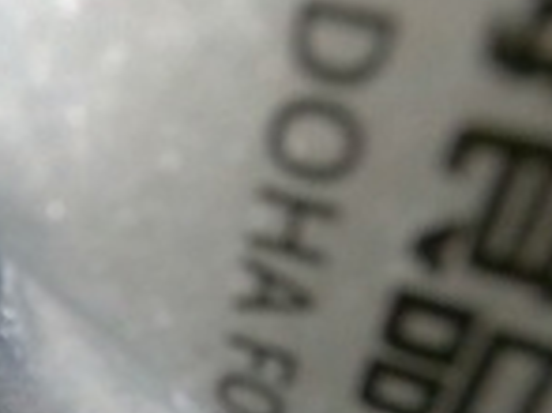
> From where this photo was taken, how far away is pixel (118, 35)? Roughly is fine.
Roughly 6 cm.
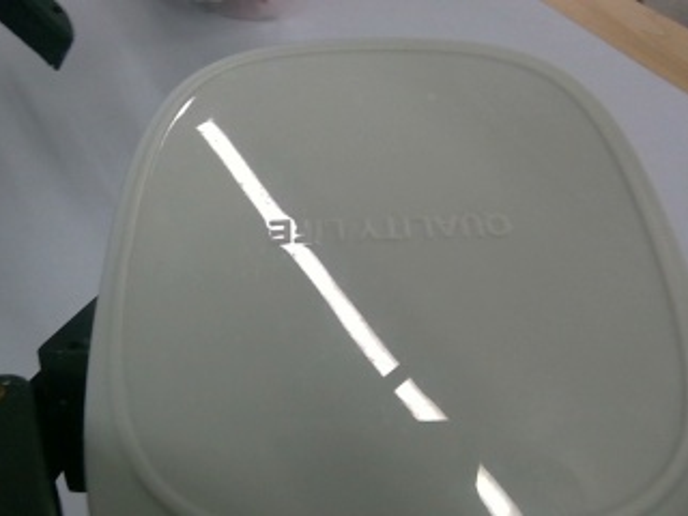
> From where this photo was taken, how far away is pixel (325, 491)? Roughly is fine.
Roughly 7 cm.
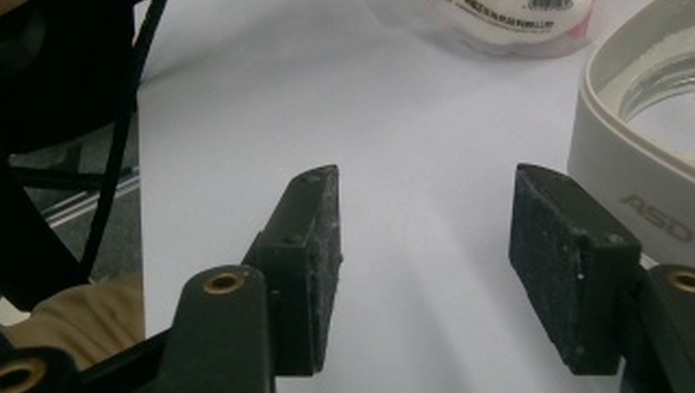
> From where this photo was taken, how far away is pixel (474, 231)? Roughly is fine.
Roughly 21 cm.
